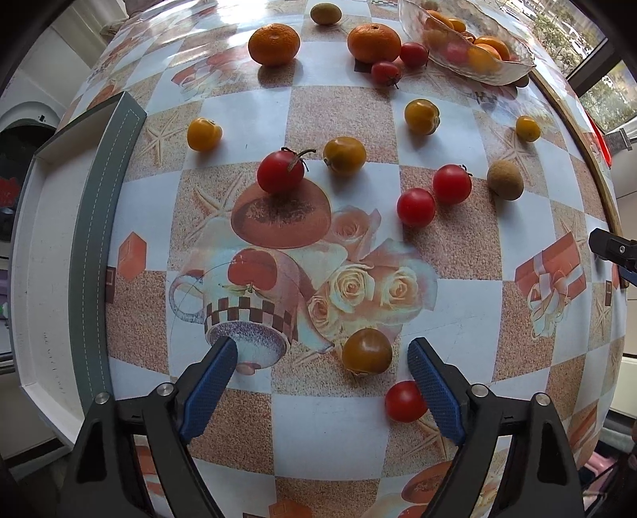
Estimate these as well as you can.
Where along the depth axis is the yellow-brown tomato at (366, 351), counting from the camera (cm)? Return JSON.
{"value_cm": 10.1}

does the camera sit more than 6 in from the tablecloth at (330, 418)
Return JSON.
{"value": false}

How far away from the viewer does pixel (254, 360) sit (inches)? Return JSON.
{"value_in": 4.7}

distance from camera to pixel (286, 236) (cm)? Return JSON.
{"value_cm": 12.3}

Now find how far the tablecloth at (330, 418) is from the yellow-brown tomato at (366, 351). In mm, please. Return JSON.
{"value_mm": 48}

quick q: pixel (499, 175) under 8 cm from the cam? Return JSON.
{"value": false}

